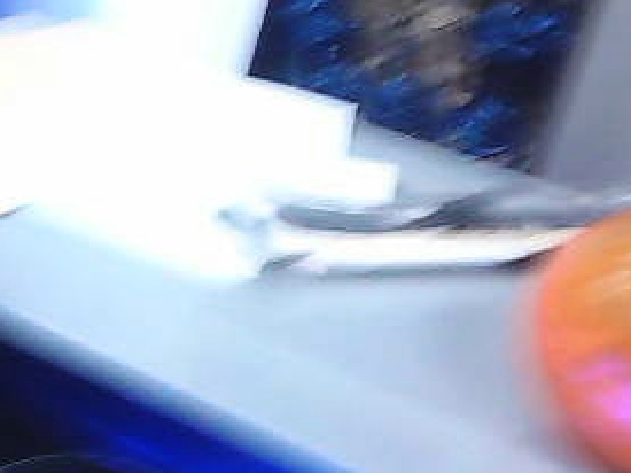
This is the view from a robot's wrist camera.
Input: Compared with the surface at (131,299), is the surface at (228,92) closer to the camera?
Output: no
Input: In terms of distance from the camera, does the surface at (200,363) exceed the surface at (134,118)?
Output: no
Input: What is the distance between the camera and the surface at (535,99)? Tell me briefly.
Output: The surface at (535,99) sits about 27 in away.
Input: Measure the straight-line distance from the surface at (228,92) to the surface at (134,118). Tell me briefly.
Output: About 3 in.
